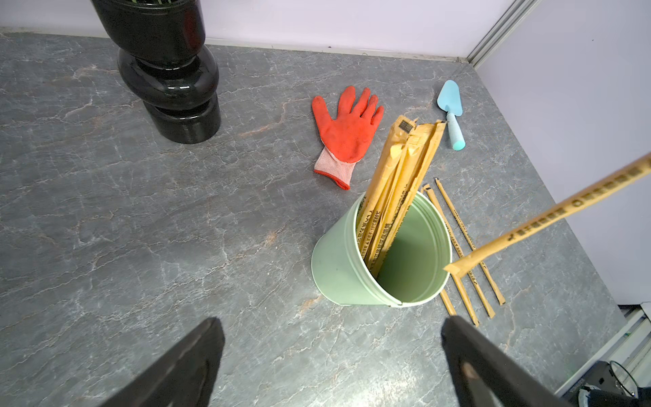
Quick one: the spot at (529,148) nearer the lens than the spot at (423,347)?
Nope.
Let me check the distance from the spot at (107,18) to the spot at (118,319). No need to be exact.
0.28 m.
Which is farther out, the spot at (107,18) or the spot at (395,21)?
The spot at (395,21).
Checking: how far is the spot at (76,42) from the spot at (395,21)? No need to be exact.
0.60 m.
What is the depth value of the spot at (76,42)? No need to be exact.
0.35 m.
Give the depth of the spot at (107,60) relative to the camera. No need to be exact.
0.35 m.
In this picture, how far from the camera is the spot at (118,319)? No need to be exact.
0.25 m.
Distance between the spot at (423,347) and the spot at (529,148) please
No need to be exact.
0.58 m.
